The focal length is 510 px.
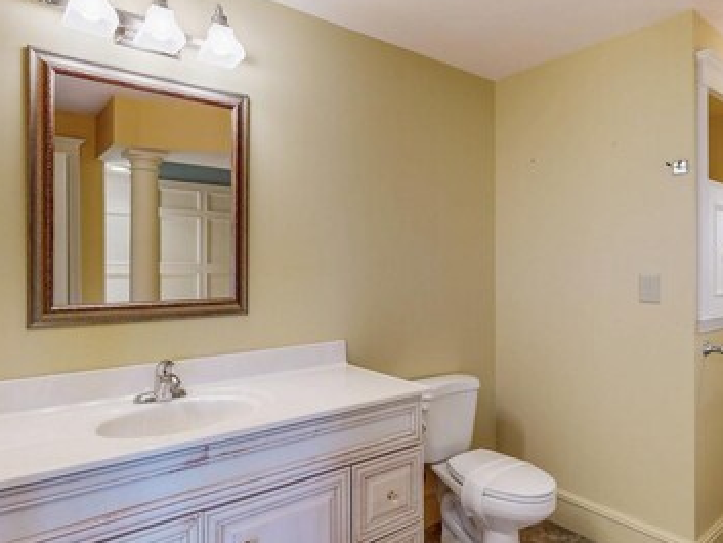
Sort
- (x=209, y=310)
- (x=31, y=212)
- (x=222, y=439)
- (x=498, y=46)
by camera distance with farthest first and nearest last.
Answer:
(x=498, y=46) → (x=209, y=310) → (x=31, y=212) → (x=222, y=439)

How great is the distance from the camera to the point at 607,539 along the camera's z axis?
7.30ft

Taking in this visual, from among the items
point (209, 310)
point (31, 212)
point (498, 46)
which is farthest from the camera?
point (498, 46)

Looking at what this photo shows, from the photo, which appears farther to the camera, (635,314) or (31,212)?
(635,314)

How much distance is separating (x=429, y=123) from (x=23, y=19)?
1.61m

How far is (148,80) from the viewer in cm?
180

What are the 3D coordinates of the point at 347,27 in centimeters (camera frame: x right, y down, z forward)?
(-5, -107, 223)

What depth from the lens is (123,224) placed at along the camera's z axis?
1796 mm

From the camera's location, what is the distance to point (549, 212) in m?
2.50

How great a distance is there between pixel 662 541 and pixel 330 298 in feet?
5.70

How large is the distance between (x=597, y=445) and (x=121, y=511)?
6.50ft

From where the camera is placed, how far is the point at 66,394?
65.2 inches

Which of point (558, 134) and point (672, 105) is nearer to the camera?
point (672, 105)

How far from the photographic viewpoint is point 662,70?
2.02m

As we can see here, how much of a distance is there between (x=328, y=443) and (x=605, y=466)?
1462 mm

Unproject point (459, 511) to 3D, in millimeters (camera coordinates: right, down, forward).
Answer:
(455, 1072, 2252)

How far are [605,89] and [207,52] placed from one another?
1.71 meters

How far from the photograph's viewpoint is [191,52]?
1884 millimetres

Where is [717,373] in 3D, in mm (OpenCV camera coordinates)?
(1578, 451, 2081)

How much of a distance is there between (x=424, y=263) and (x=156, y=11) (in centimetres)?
149

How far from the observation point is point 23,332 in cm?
162

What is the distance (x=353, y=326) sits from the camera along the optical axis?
7.43 feet
